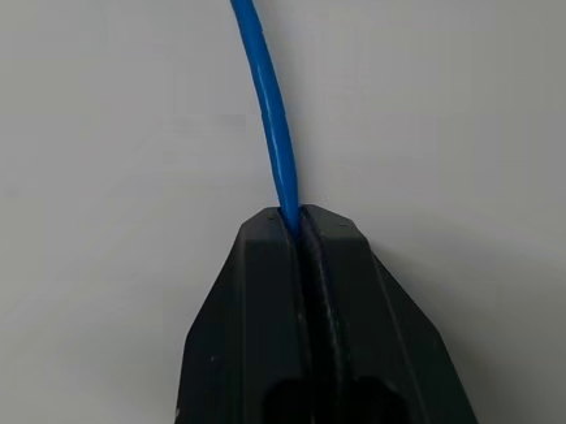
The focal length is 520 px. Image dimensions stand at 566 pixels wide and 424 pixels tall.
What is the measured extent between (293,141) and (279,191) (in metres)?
0.01

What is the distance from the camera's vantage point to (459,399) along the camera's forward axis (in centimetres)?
6.4

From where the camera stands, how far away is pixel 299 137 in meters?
0.10

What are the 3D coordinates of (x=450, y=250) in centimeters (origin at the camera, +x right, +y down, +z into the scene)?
(3.1, 0.7, 9.8)

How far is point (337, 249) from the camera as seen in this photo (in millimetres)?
76

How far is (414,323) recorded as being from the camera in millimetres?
70

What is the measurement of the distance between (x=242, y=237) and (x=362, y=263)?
0.02m

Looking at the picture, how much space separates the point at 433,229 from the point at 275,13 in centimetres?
5.4

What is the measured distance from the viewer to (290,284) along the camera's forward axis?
0.07 m

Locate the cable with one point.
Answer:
[254,61]

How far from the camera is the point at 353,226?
0.274 ft

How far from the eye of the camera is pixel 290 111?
10.3cm

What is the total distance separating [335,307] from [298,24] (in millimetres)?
64

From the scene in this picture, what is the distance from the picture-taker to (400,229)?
0.10 m

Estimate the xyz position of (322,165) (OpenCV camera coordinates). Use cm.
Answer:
(0.8, -0.9, 10.1)
